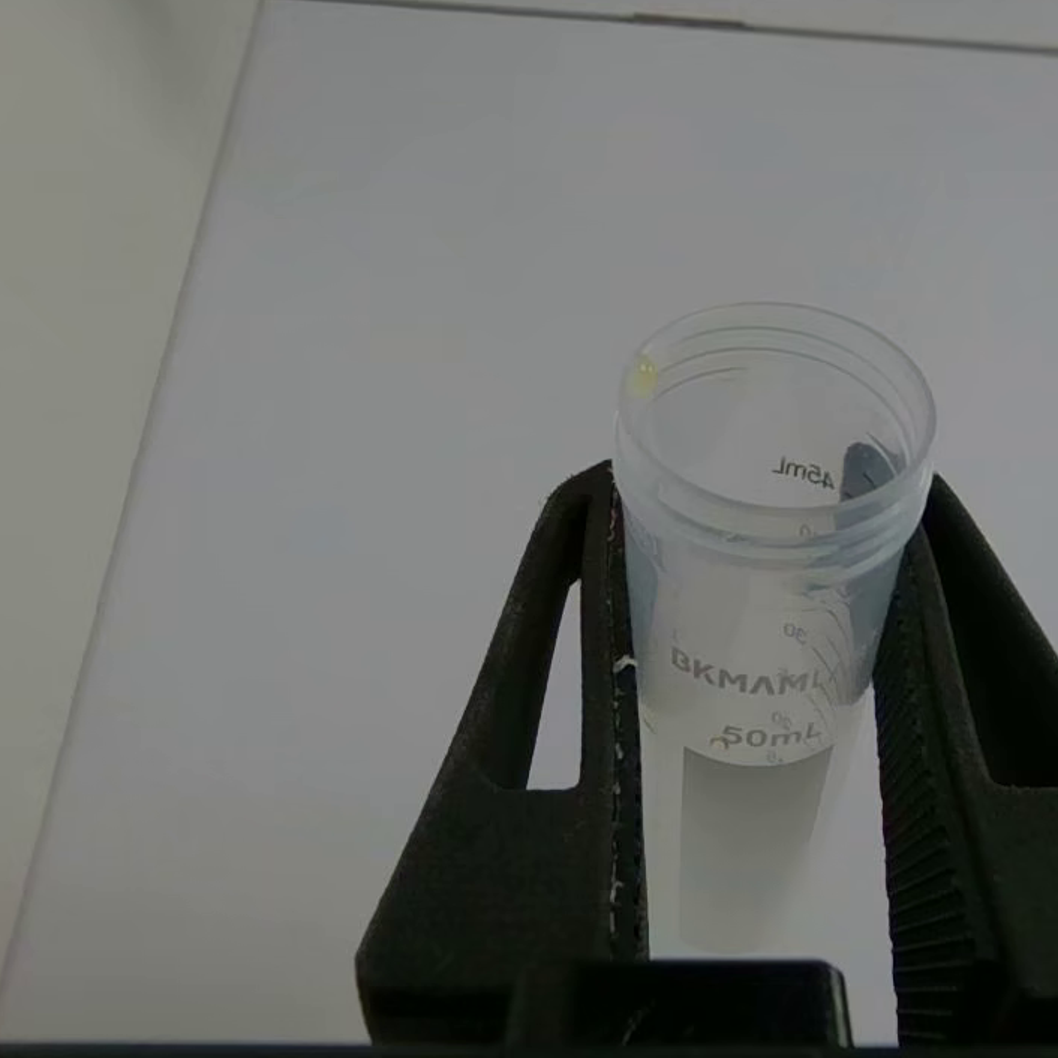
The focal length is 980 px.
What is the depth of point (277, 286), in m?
0.359
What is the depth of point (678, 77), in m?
0.378
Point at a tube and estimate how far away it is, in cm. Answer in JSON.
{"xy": [772, 429], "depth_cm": 16.1}
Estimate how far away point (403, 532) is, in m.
0.334
